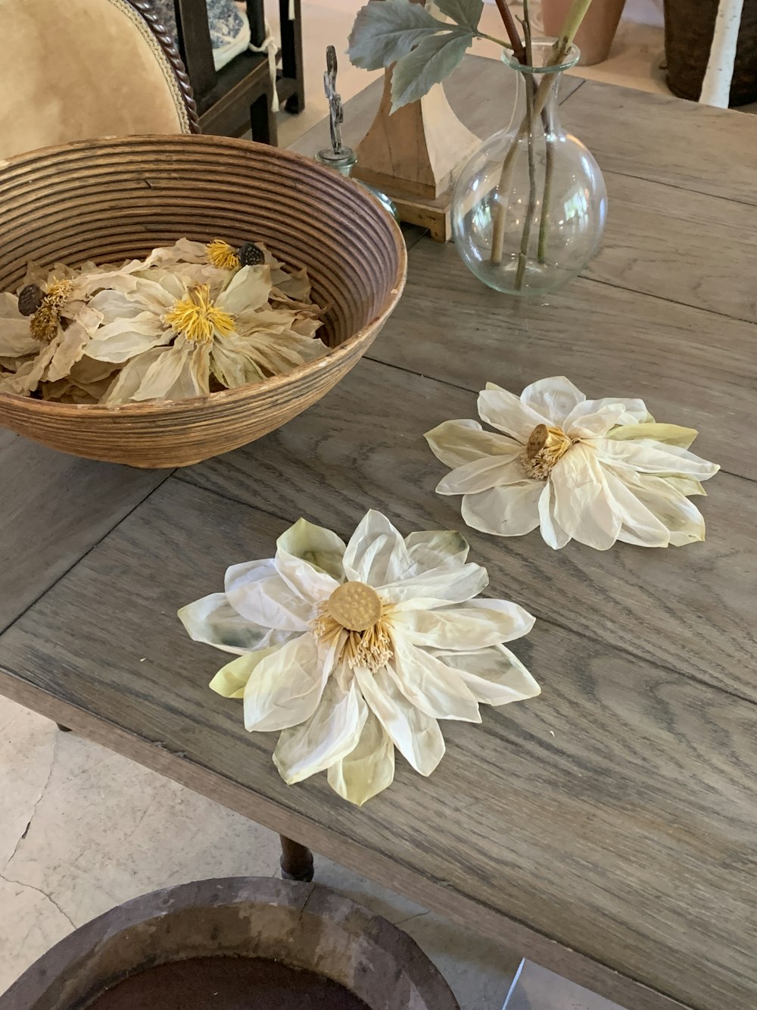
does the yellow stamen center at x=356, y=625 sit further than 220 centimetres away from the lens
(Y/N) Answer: N.
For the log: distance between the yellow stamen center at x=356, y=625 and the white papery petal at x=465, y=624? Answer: About 7.5 centimetres.
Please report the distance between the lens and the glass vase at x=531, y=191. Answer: About 115.8 centimetres.
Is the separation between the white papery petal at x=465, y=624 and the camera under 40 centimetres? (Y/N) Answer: N.
